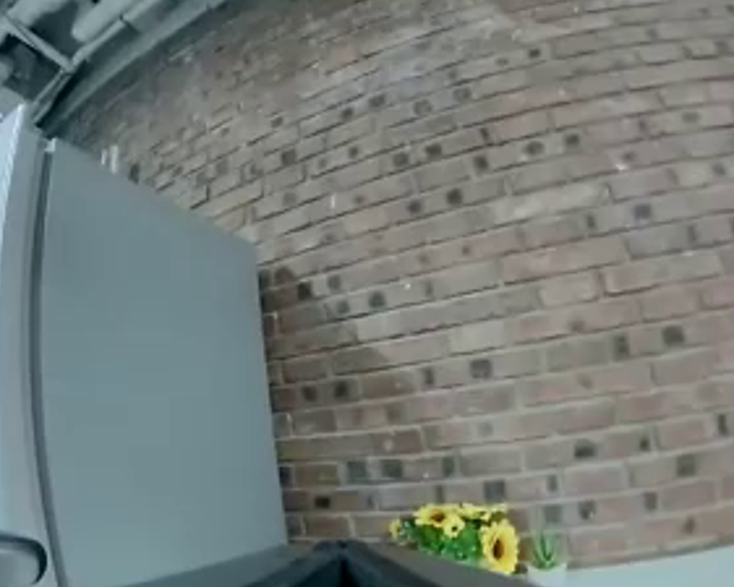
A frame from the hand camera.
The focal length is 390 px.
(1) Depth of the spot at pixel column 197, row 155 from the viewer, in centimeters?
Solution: ~108.9 cm
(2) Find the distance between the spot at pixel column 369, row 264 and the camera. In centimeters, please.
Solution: ~83.8 cm
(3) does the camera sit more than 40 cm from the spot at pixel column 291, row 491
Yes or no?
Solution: yes
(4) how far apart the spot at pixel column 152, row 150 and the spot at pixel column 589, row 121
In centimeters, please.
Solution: ~121.9 cm
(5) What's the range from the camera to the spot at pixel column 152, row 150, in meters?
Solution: ~1.174 m
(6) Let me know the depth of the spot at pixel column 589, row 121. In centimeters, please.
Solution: ~74.2 cm
